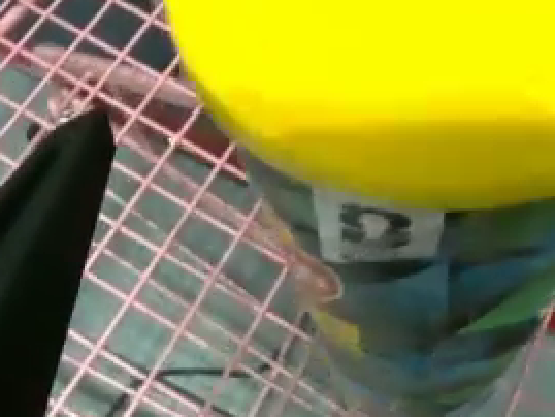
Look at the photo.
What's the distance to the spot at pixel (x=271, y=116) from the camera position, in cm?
I'd estimate 7.4 centimetres.
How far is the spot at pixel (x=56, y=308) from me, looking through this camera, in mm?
Maybe 105 millimetres.
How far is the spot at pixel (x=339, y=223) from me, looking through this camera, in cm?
8.4 centimetres from the camera.
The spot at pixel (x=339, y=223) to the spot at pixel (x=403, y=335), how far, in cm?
They're about 4.8 centimetres apart.
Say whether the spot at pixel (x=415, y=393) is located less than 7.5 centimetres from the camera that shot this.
No
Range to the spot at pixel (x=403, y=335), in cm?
Around 12.4 centimetres.
